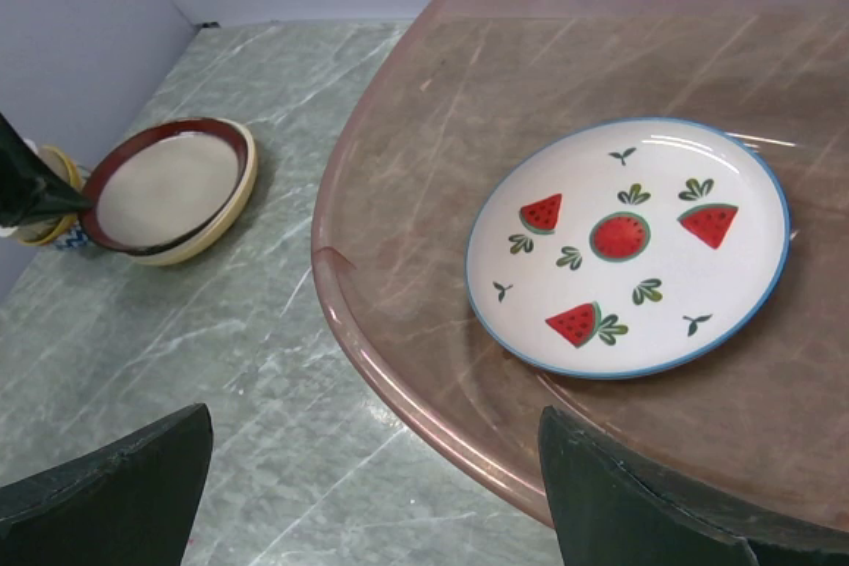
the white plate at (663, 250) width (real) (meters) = 0.21
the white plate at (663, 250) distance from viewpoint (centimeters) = 38
